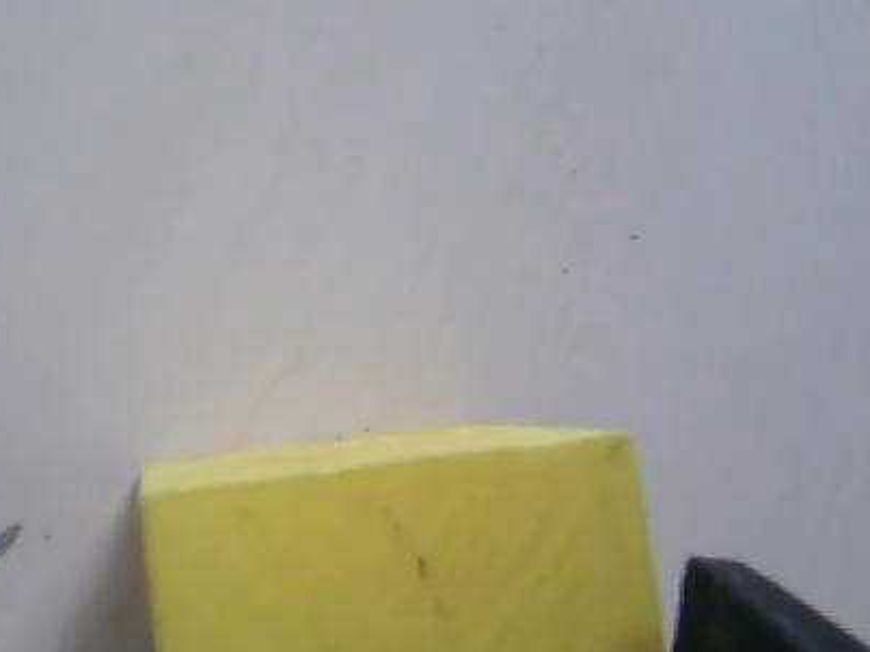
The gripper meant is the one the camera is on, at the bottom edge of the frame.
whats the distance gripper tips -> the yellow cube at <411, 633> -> 0.4 inches
